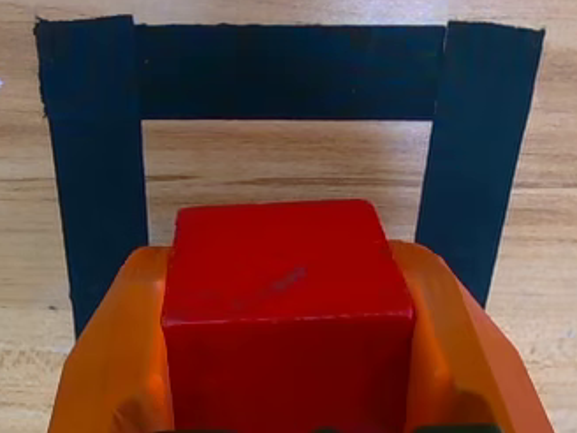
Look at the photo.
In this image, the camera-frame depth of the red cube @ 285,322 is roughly 11.0 centimeters.
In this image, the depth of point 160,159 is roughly 15.1 centimeters.
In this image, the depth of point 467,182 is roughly 15.8 centimeters.
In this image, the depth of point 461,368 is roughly 10.2 centimeters.
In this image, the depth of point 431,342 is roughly 10.8 centimeters.
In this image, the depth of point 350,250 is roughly 12.6 centimeters.
